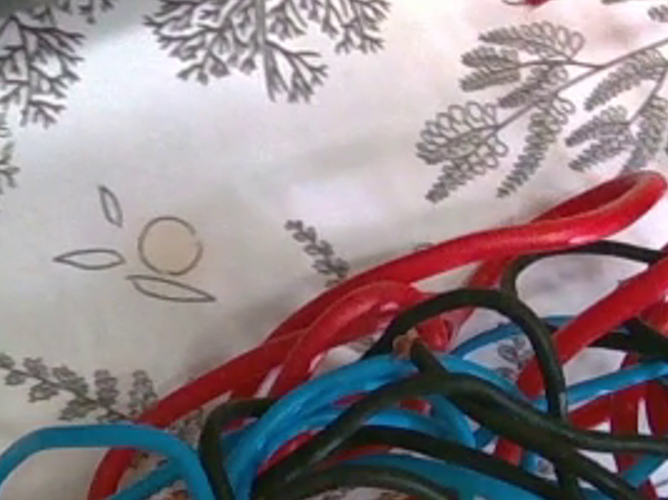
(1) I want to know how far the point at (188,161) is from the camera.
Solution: The depth is 4.6 inches.
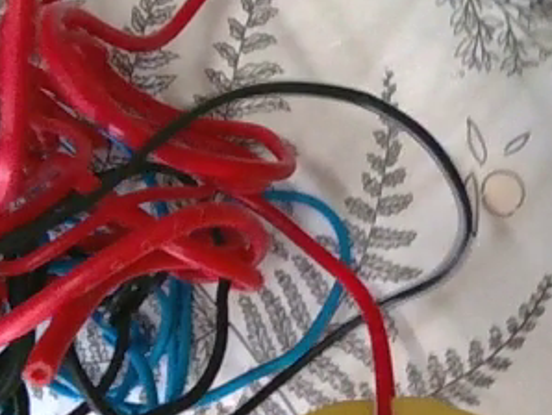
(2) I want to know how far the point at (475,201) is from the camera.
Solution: The depth is 4.6 inches.
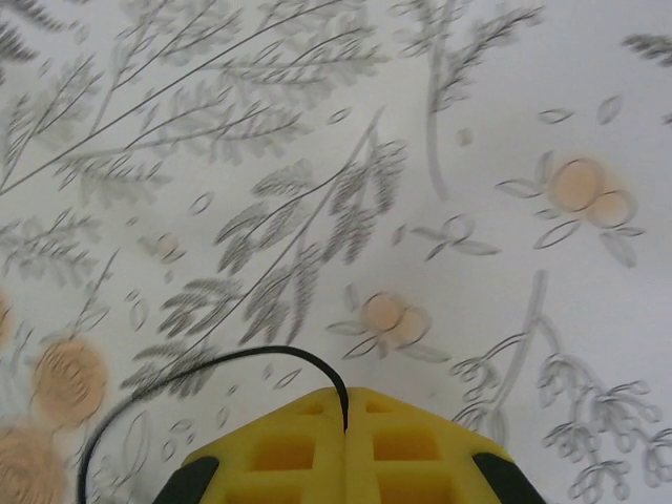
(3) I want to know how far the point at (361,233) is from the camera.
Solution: The depth is 4.4 inches.
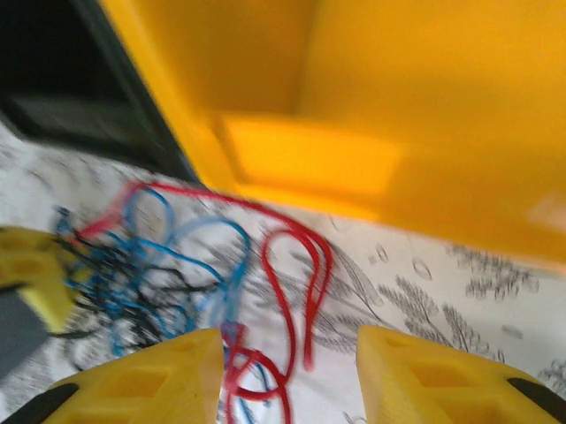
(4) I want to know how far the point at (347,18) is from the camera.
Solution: The depth is 4.7 inches.
